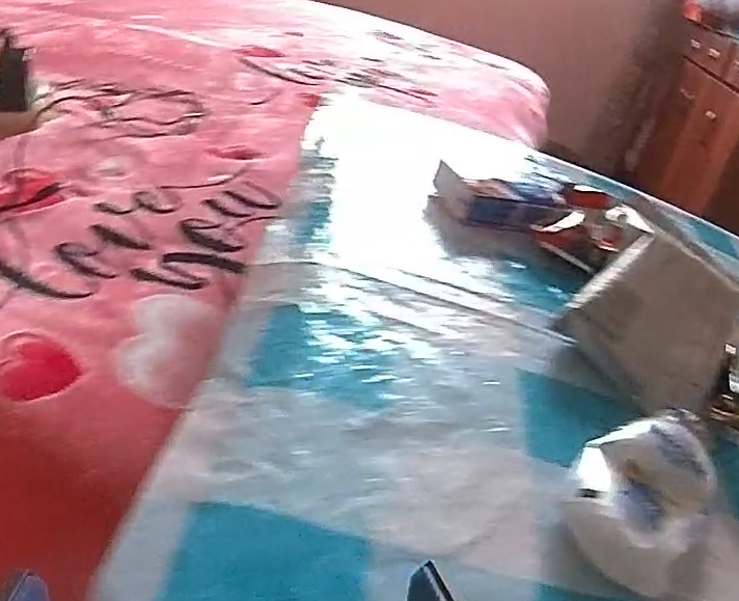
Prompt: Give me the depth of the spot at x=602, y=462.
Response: 22.0cm

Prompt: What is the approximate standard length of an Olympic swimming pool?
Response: Fifty metres.

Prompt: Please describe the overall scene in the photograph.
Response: A glossy blue-and-white checked covering lies on a surface that holds a box, a crumpled white plastic item and other objects. To the left is a pink blanket decorated with hearts and dark lettering. A plain wall and a brown wooden cabinet appear in the background.

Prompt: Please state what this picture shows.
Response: The picture shows assorted items on a shiny blue-and-white covered surface beside a pink, heart-patterned blanket.

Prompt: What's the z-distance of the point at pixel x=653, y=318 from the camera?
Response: 29.5cm

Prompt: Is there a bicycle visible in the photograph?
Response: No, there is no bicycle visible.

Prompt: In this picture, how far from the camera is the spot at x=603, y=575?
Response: 19.7cm

